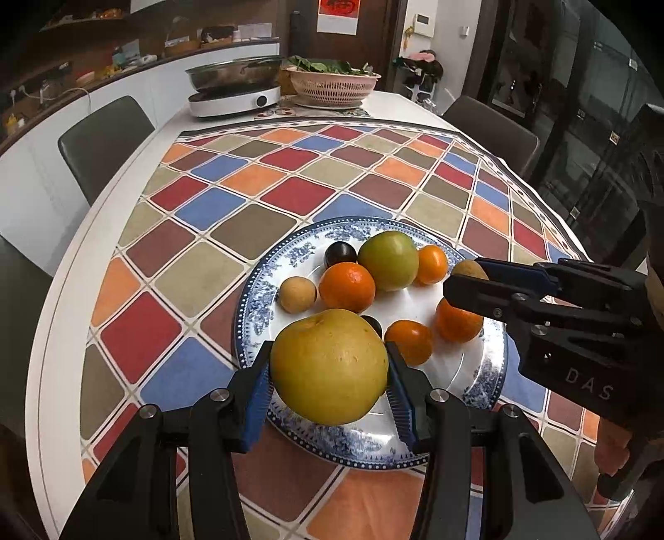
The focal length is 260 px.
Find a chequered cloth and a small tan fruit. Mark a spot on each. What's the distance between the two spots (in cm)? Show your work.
Chequered cloth: pixel (291, 183), depth ≈ 30.3 cm
Small tan fruit: pixel (297, 294), depth ≈ 17.9 cm
Offset in the image plane ≈ 13.6 cm
Depth offset = 30.3 − 17.9 = 12.4 cm
Total distance = √(offset in the image plane² + depth offset²) = √(13.6² + 12.4²) = 18.4 cm
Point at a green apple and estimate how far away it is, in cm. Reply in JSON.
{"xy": [388, 260], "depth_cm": 17.9}
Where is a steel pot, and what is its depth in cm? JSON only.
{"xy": [234, 74], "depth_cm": 40.0}
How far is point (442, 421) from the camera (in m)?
0.062
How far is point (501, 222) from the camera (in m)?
0.303
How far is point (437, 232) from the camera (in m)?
0.268
